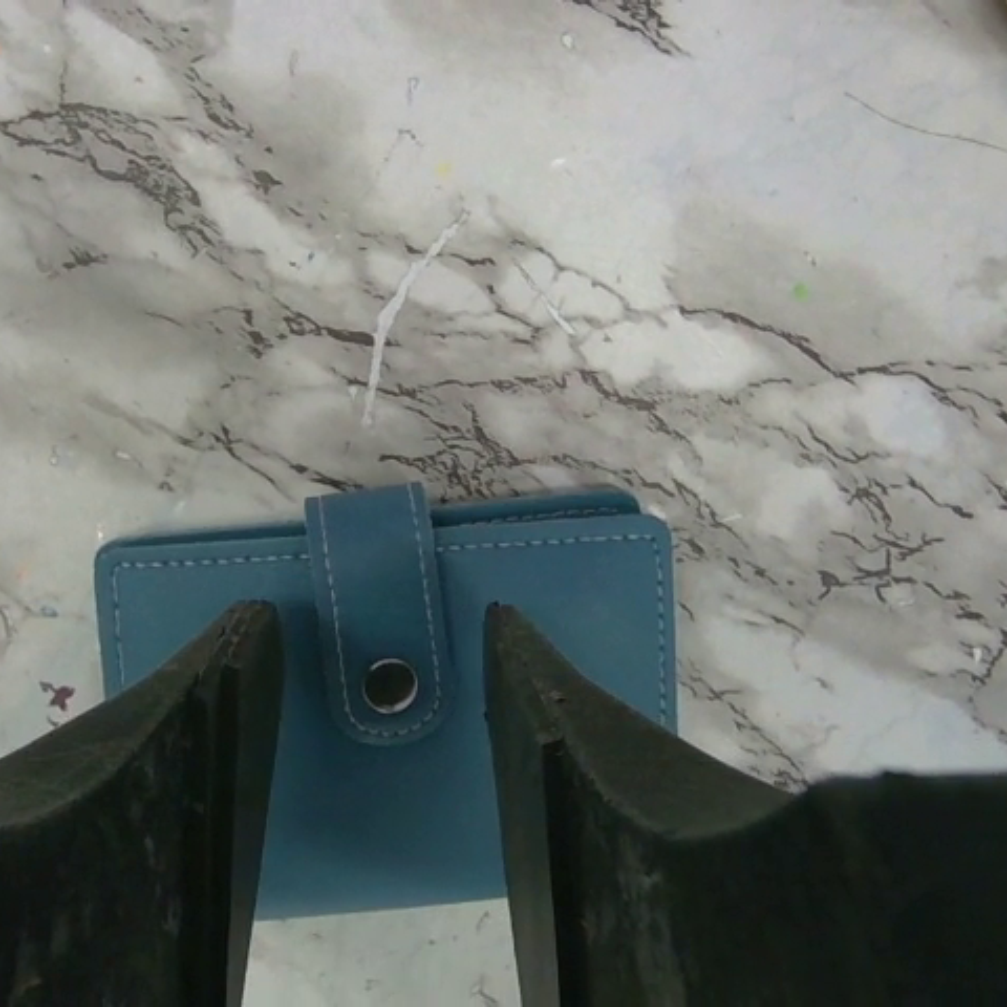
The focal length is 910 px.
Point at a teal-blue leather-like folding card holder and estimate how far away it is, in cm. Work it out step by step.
Location: (382, 575)
Opposite edges: (375, 490), (414, 906)
Apparent size = √((414 - 375)² + (906 - 490)²) = 418 px
True size ≈ 7.6 cm
Distance from the camera = focal length · true size / apparent size = 910 · 7.6 / 418 = 16.5 cm
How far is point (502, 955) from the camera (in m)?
0.194
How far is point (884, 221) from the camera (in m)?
0.171
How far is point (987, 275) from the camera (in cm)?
17.3
